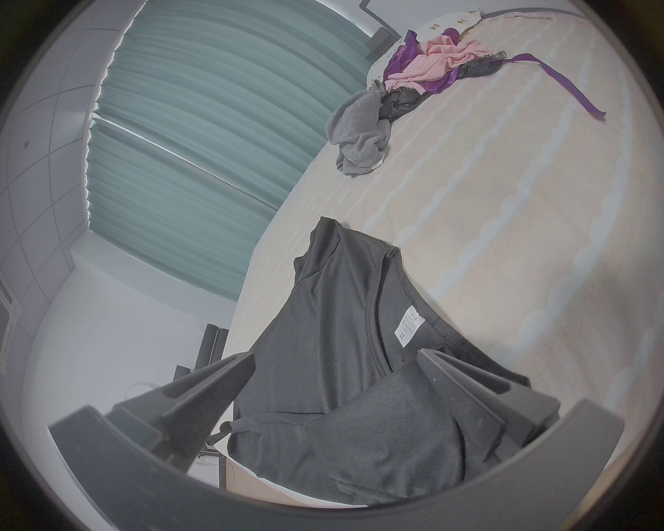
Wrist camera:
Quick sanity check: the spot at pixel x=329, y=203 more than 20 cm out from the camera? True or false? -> True
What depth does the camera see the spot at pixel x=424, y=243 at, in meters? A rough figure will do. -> 0.17 m
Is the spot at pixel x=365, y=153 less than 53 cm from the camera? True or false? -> True
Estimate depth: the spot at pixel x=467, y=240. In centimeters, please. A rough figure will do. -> 14 cm
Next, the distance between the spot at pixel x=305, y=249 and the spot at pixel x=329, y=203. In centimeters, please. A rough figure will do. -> 13 cm
